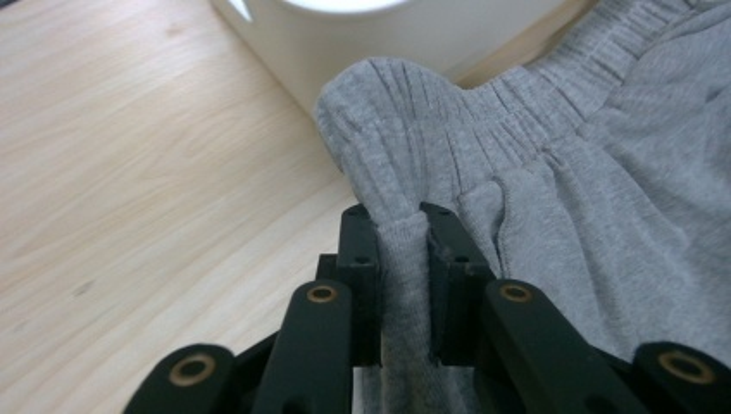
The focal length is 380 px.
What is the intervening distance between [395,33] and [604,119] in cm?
13.5

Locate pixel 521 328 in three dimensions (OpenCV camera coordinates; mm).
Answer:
(26, 20, 61)

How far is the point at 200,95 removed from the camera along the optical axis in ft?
0.724

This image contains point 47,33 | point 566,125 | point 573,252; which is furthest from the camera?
point 47,33

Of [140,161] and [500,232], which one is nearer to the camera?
[500,232]

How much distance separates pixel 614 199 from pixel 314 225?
0.149m

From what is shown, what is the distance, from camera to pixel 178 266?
0.188 metres

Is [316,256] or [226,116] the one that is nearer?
[316,256]

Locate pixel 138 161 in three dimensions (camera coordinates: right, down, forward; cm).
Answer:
(-12.7, -2.6, 20.8)

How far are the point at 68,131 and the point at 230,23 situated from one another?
115mm

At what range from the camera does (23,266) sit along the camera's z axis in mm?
190

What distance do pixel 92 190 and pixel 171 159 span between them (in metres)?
0.045

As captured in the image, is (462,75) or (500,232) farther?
(462,75)

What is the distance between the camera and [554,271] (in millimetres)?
167

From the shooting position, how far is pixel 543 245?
170 mm

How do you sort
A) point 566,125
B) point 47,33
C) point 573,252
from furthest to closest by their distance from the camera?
point 47,33
point 566,125
point 573,252

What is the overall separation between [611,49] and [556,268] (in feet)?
0.423

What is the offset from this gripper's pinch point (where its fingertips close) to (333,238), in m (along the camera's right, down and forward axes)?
(-0.026, 0.009, 0.078)

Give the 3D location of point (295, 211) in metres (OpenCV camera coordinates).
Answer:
(-0.037, 0.002, 0.197)

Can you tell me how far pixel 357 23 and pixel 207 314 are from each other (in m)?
0.147

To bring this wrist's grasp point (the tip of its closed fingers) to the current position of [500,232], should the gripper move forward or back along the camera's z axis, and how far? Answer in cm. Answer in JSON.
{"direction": "forward", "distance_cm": 5.8}

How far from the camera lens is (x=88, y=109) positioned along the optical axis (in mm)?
219

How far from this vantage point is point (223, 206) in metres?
0.198

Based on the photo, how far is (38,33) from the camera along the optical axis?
0.782 feet

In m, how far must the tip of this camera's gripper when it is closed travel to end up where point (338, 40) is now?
0.062

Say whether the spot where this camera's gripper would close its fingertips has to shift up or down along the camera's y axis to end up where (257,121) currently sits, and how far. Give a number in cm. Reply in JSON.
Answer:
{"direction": "up", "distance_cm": 5.7}

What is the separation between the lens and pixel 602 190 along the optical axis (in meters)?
0.182
